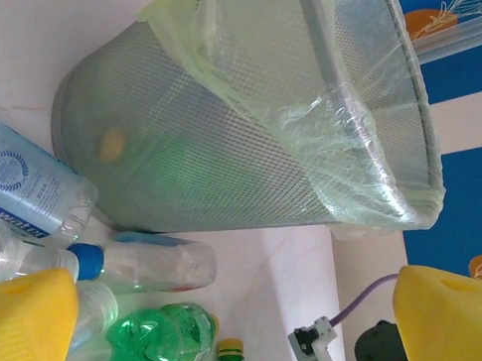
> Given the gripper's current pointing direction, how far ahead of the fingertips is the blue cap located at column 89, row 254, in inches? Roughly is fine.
7 inches
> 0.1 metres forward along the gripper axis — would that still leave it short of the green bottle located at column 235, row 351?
yes
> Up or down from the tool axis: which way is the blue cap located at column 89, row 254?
down
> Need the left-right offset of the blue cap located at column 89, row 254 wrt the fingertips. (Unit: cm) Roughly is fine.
12 centimetres to the left
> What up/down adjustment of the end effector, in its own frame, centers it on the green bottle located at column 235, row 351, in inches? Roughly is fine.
14 inches down
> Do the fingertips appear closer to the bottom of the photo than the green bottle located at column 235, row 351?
no
